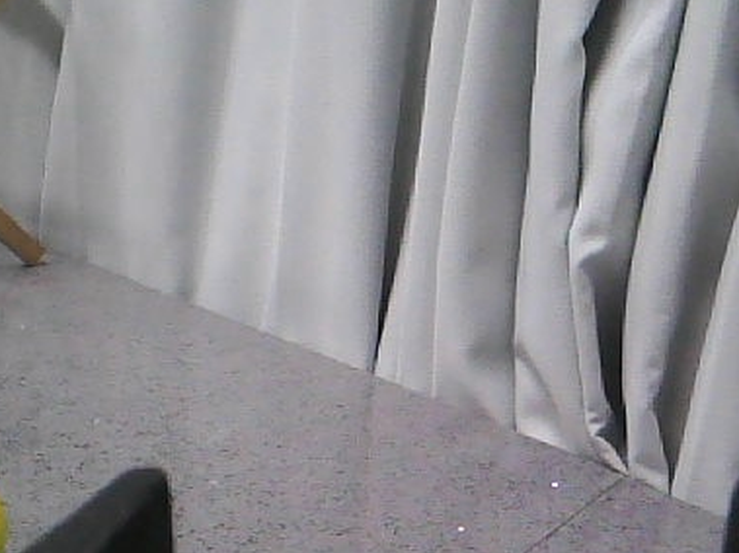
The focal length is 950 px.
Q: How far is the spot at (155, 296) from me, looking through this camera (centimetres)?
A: 80.1 centimetres from the camera.
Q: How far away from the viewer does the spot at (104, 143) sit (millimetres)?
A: Around 829 millimetres.
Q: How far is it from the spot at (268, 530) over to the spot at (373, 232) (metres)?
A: The distance is about 0.267 metres.
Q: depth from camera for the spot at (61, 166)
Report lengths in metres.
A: Roughly 0.861 metres from the viewpoint.
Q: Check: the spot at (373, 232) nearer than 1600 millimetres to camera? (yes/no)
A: Yes.
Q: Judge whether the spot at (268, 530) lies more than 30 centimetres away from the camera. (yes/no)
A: Yes.
